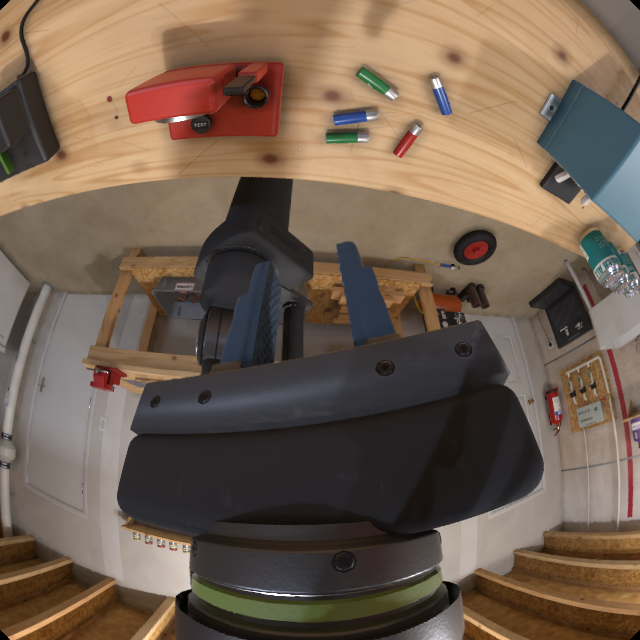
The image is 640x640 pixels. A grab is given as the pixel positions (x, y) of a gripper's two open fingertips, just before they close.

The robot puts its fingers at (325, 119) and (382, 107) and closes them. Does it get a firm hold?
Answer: Yes

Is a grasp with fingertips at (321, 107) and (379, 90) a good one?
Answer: No

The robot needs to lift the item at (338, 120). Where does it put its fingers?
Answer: [[322, 119], [386, 113]]

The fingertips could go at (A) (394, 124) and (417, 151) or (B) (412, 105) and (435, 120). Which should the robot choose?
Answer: A

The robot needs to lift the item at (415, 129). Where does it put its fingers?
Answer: [[394, 131], [417, 144]]

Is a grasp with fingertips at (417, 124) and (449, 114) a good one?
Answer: No

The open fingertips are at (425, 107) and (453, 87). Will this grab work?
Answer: Yes

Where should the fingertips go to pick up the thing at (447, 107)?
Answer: [[425, 98], [452, 90]]

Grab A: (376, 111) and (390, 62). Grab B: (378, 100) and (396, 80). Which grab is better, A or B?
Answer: B

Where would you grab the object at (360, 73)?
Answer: [[366, 94], [387, 71]]

